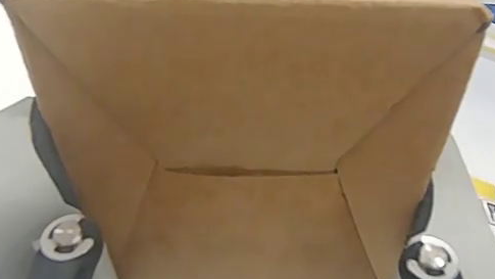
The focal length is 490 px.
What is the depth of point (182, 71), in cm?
9.1
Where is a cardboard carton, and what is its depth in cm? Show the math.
Pixel: (250, 76)
Endpoints: (35, 90), (457, 104)
Span in pixels = √((457 - 35)² + (104 - 90)²) = 422 px
True span ≈ 8.2 cm
Distance from the camera = focal length · true span / span in pixels = 490 · 8.2 / 422 = 9.5 cm
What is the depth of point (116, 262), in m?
0.12
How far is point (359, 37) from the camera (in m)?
0.09
